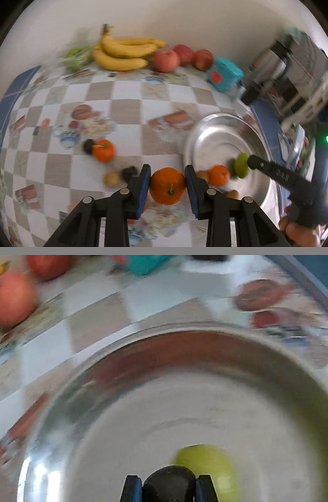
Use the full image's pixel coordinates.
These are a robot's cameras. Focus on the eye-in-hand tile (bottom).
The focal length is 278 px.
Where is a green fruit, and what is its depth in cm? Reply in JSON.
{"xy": [211, 463], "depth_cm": 14.5}
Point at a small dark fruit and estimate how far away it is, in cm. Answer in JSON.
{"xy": [169, 501], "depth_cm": 11.5}
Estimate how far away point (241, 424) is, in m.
0.182
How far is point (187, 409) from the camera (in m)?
0.199
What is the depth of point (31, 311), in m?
0.310
